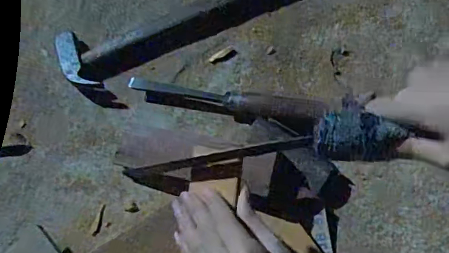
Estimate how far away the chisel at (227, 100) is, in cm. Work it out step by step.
Edges: (129, 87), (327, 112)
Physical span ≈ 23.8 cm
Span in the image = √((327 − 129)² + (112 − 87)²) = 200 px
Focal length ≈ 440 px
Distance from the camera = focal length × physical span / span in the image = 440 × 23.8 / 200 = 52.4 cm
